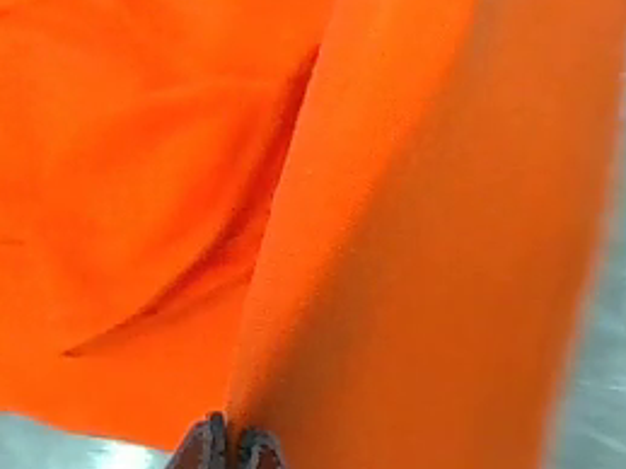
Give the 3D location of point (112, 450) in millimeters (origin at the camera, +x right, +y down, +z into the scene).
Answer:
(-64, 69, 296)

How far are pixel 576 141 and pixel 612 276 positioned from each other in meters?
0.047

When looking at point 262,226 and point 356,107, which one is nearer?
point 356,107

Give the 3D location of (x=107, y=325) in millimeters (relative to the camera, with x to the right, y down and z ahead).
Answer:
(-64, 28, 292)

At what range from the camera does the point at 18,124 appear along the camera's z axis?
12.02 inches

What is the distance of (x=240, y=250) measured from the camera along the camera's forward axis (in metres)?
0.296

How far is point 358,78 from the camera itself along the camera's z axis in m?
0.172

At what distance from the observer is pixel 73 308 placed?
294mm

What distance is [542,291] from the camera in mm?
289

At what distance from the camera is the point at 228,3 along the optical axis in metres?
0.320

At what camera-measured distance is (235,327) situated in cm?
29.3

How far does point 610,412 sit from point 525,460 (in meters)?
0.037

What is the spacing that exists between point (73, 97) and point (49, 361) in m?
0.085

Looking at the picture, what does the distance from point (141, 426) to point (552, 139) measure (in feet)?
0.499

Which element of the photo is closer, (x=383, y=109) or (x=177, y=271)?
(x=383, y=109)

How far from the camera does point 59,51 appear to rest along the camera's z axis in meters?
0.314

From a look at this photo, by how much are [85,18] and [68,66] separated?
17 mm

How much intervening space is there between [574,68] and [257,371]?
182 millimetres

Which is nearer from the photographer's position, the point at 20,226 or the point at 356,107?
the point at 356,107

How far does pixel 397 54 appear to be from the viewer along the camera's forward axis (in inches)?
6.94

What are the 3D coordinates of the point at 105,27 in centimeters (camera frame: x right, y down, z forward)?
(-6.8, -6.7, 31.6)
